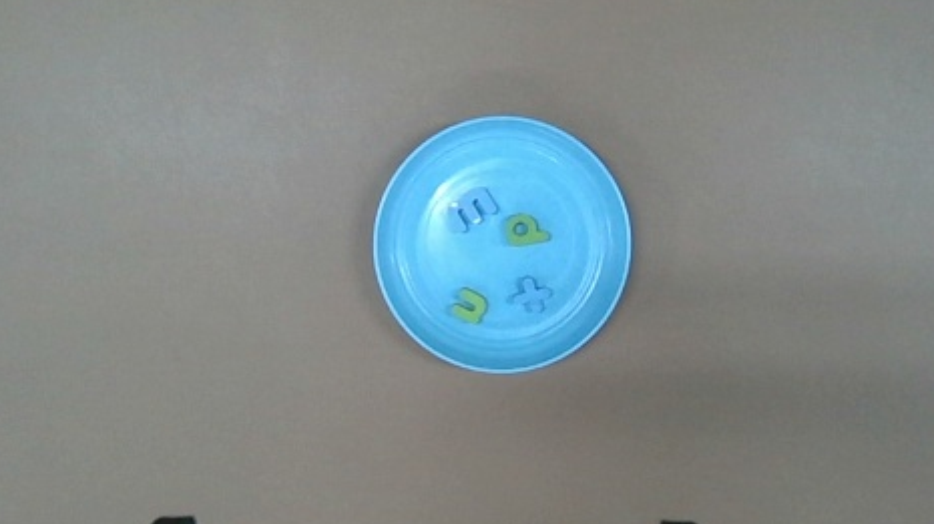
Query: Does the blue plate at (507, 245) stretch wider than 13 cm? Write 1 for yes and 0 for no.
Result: 1
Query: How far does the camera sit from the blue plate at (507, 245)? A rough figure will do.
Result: 62 cm
